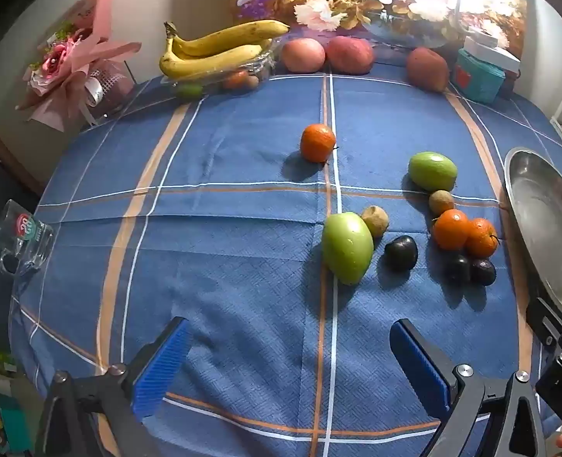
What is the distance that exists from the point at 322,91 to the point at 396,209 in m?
0.20

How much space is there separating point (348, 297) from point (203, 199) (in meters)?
0.17

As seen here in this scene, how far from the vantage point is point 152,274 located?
203 millimetres

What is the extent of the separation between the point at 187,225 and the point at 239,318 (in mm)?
106

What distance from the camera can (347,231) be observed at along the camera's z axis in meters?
0.16

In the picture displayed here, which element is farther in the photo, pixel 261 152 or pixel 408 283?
pixel 261 152

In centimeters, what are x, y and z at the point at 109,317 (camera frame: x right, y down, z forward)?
(-18.1, 8.8, 18.8)

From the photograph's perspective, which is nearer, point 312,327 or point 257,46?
point 312,327

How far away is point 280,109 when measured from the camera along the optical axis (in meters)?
0.28

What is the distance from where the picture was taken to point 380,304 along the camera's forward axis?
0.16 meters

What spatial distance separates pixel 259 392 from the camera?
0.14m

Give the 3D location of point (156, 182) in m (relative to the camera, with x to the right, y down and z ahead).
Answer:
(-0.151, -0.059, 0.258)

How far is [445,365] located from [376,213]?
0.14m

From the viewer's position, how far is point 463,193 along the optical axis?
194 millimetres

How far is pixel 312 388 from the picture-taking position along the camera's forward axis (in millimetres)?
142

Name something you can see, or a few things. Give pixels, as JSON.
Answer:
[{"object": "glass mug", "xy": [24, 238]}, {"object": "pink bouquet", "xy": [72, 66]}, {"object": "clear tray", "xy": [216, 81]}, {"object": "empty steel plate", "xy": [548, 224]}]

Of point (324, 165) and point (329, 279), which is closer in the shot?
point (329, 279)

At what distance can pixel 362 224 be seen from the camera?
165 mm
